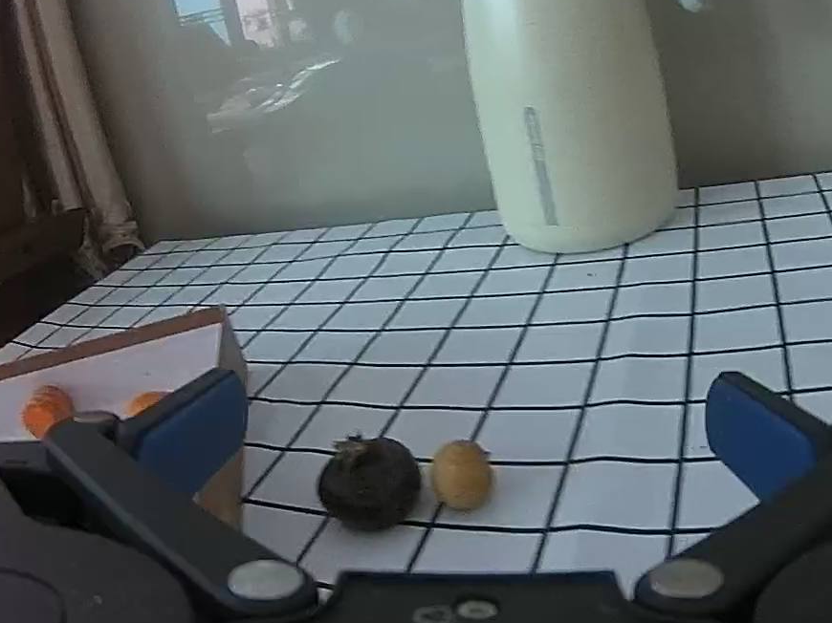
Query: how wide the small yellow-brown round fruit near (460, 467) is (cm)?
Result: 2.4 cm or so.
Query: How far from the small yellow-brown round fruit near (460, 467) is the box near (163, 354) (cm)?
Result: Around 22.9 cm.
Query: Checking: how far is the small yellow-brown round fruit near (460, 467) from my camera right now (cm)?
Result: Depth: 26.0 cm.
